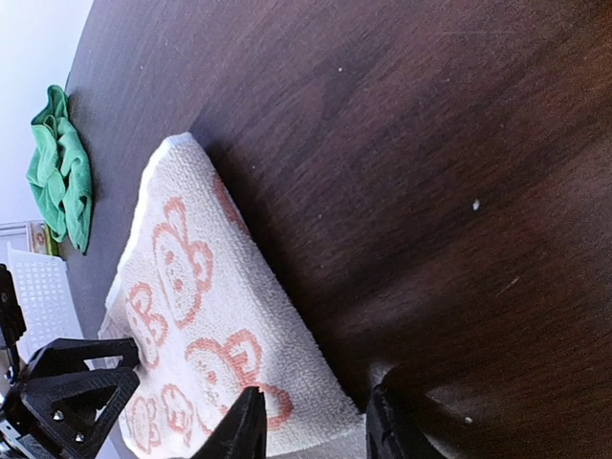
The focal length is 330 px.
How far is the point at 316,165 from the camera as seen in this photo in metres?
0.10

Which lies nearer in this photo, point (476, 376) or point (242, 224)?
point (476, 376)

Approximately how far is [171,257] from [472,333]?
0.390 ft

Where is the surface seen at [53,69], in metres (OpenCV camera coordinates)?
(-0.433, -0.266, 0.379)

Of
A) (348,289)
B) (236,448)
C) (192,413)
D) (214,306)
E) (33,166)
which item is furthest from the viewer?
(33,166)

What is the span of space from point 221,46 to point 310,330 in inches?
4.72

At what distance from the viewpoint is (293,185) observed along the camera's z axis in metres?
0.10

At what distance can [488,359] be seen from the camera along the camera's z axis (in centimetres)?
7.0

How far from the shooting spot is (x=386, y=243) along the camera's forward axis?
3.37 inches

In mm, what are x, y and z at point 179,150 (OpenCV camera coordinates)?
(-52, -30, 119)

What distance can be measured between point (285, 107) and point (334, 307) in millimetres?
67

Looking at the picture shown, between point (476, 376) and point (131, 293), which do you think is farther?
point (131, 293)

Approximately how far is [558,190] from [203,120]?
134mm

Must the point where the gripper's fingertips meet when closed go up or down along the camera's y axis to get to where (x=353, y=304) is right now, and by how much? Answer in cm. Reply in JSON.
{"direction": "up", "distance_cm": 3.2}

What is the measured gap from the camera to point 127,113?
19.5 centimetres

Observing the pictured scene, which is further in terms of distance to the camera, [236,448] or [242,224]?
[242,224]

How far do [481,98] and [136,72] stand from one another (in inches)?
8.36

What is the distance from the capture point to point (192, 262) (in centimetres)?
12.2

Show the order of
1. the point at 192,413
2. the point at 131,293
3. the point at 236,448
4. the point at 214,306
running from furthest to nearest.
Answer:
the point at 131,293
the point at 192,413
the point at 214,306
the point at 236,448

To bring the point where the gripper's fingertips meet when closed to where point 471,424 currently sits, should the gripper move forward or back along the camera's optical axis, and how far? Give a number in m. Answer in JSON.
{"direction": "back", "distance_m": 0.020}

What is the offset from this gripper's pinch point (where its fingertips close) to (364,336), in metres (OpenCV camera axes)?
(0.015, -0.022, 0.001)

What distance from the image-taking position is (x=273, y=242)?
0.11 m

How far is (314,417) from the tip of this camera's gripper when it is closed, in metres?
0.006

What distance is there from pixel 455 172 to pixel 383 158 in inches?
0.78

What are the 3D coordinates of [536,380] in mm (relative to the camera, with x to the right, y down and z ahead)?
(57, 38, 61)

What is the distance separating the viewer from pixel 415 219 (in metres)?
0.08

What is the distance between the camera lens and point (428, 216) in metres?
0.08
